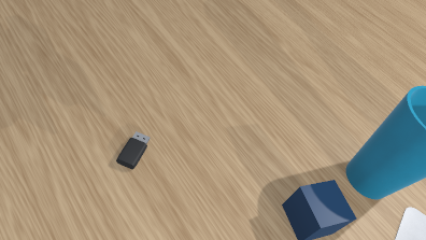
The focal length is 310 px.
* **distance camera to the cup at (414, 145):** 24.6 cm.
* **the plug at (133, 151) z distance from camera:** 27.0 cm.
* **depth to point (45, 142):** 26.4 cm.
* **true distance point (418, 77) to the cup at (414, 145):** 29.4 cm.
* **the cube at (317, 211)/point (1, 88) closer to camera:** The cube at (317, 211).
* **distance from camera to point (34, 23):** 35.5 cm.
